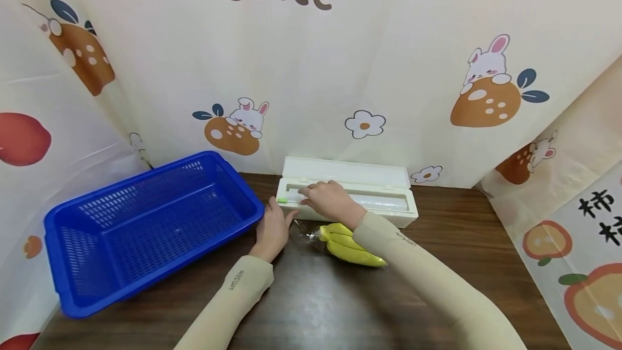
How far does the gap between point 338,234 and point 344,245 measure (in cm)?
3.1

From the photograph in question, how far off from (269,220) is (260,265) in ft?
0.35

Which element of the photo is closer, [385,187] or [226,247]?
[226,247]

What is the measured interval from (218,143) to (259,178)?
0.27 meters

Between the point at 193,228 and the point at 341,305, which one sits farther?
the point at 193,228

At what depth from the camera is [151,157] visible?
0.68m

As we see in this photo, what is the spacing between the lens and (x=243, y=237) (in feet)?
1.72

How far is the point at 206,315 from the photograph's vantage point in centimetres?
35.9

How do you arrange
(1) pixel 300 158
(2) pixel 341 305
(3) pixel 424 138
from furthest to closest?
(1) pixel 300 158 → (3) pixel 424 138 → (2) pixel 341 305

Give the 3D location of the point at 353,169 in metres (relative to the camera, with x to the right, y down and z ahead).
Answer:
(0.115, -0.016, 0.640)

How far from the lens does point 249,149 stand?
0.59 m

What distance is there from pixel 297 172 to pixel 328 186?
15.6 cm

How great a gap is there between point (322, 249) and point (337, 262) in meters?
0.05

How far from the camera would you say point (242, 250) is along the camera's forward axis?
1.715ft

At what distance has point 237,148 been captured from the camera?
0.59m

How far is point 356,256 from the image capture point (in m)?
0.53

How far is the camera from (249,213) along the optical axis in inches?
21.27

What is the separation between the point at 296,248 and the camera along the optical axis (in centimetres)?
55.8

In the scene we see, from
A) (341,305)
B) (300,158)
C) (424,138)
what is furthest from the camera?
(300,158)

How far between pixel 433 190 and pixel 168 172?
29.39 inches

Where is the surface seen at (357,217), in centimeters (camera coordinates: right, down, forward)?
(8.4, 8.5, 42.6)

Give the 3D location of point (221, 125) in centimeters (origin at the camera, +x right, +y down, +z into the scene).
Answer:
(-20.4, -12.6, 54.7)
